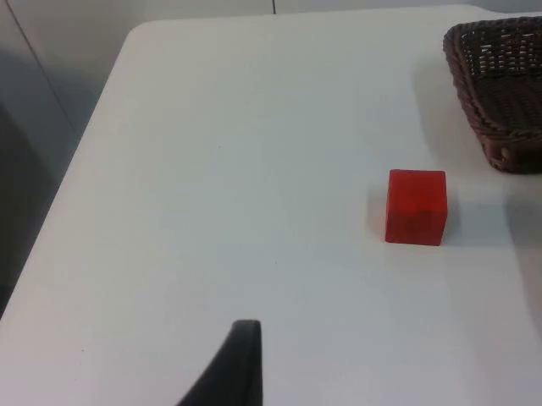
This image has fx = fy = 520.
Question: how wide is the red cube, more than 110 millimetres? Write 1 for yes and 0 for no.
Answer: 0

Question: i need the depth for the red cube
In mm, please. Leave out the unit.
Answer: 441

